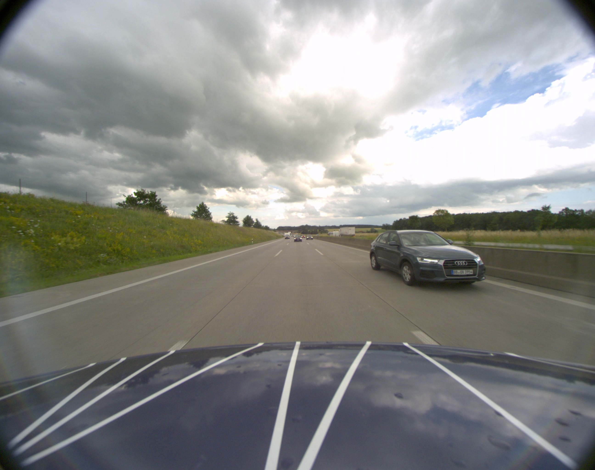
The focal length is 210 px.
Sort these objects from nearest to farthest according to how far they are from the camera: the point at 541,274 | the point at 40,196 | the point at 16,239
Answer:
the point at 541,274 → the point at 16,239 → the point at 40,196

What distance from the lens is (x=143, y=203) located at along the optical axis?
37312mm

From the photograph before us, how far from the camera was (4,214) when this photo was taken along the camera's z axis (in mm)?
12681

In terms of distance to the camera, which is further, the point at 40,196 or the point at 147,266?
the point at 40,196

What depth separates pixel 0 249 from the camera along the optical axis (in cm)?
980

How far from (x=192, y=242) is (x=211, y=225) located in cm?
2158

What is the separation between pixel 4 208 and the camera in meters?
13.1

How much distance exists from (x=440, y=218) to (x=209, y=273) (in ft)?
195

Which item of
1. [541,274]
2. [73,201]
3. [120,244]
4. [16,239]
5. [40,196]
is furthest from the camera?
[73,201]

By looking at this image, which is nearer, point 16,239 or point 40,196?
point 16,239

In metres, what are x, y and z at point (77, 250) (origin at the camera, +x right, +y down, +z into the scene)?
(-13.35, 0.81, 12.63)

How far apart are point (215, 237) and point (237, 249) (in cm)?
1125

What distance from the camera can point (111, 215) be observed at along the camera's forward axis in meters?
21.1

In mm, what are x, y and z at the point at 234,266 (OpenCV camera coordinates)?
(-3490, 1600, 11385)

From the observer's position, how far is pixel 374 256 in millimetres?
8758

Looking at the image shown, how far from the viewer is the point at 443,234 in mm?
41003

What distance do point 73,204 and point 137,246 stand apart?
8318 millimetres

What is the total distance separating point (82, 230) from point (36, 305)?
13.3 meters

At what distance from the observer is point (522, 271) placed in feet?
19.2

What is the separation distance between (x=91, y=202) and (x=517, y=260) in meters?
32.0

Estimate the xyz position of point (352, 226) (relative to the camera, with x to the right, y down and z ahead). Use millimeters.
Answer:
(18929, -3912, 72892)

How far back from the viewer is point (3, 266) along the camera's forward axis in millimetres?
9128

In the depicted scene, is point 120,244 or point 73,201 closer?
point 120,244
